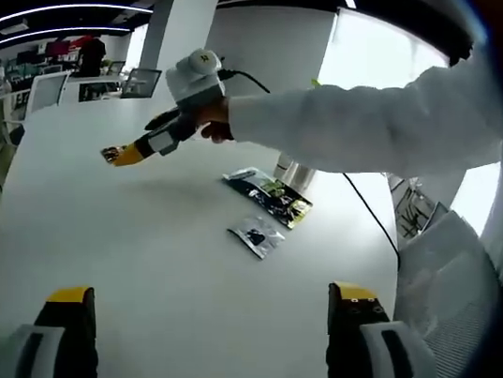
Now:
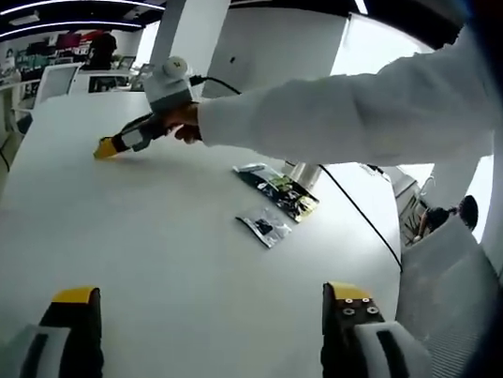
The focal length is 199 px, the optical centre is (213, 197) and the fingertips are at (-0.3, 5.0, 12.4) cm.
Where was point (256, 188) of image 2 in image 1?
[247, 195]
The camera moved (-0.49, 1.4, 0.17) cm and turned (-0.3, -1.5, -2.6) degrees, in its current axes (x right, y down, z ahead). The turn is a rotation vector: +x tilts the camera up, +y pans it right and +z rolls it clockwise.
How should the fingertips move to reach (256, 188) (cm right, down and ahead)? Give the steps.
Match in image 1: (247, 195)
Lens distortion: small
With the camera's turn undone = (247, 195) rotated by (0.3, 1.5, 2.6) degrees = (252, 196)
Disparity in y = 196 - 188 = 8 px, too small to triangulate
Depth by eye: about 33.9 cm
Right of the camera: about 7.4 cm
Down from the camera: about -1.7 cm
From the fingertips = (right, down, depth) - fingertips = (7.4, -1.7, 33.9) - (-0.3, 5.0, 12.4) = (7.7, -6.7, 21.5) cm
Between the fingers? no
